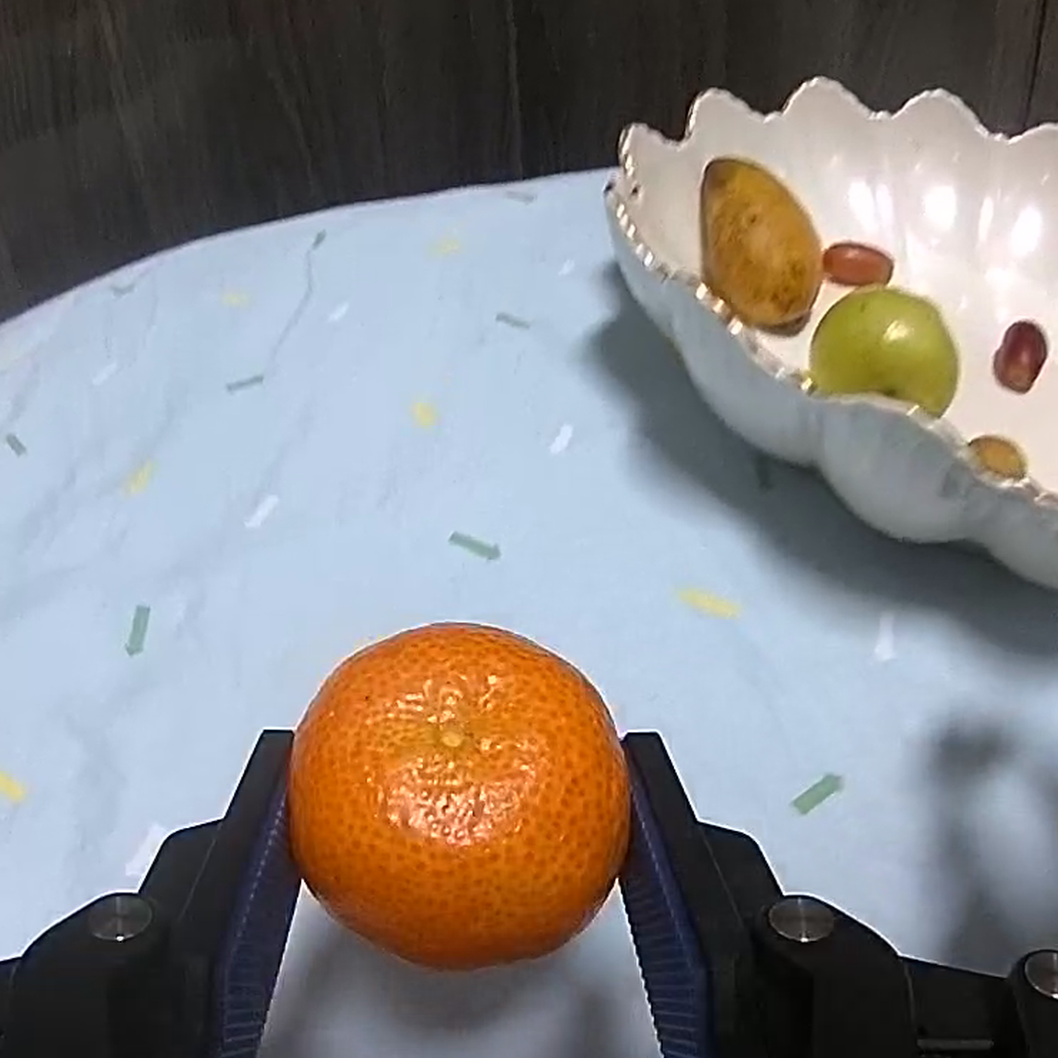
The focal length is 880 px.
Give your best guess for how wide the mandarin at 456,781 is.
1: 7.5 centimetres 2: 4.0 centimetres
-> 2
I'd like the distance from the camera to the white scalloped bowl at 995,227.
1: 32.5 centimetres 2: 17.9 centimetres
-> 1
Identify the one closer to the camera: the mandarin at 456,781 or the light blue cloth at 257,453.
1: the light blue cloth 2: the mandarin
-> 2
